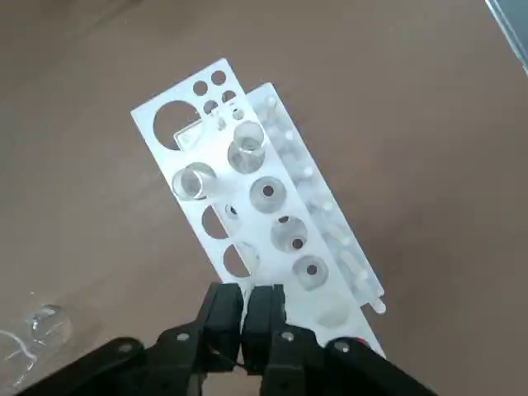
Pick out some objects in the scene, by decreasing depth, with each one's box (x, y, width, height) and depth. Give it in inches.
- clear plastic tube: [228, 121, 38, 52], 7.8 in
- clear plastic tube: [172, 163, 44, 37], 7.8 in

